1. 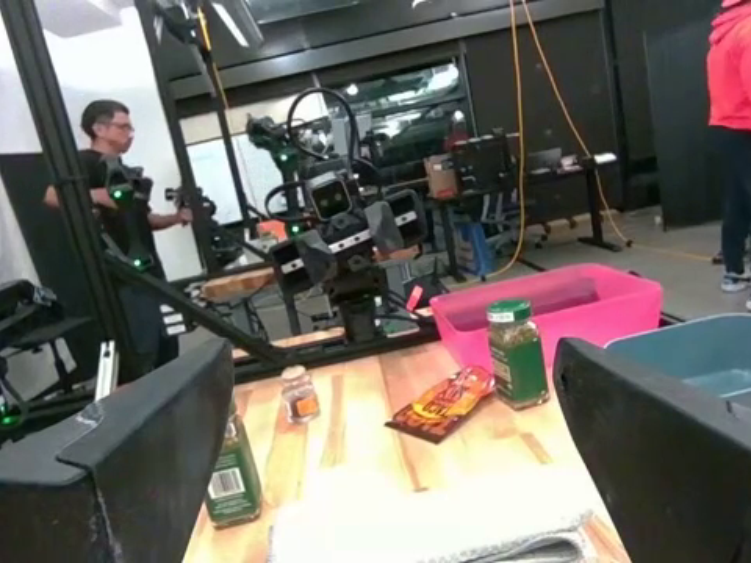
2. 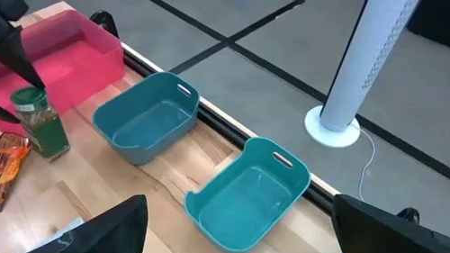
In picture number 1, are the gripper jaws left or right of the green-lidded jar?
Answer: Left
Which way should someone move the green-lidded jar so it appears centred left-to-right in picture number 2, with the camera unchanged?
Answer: Right
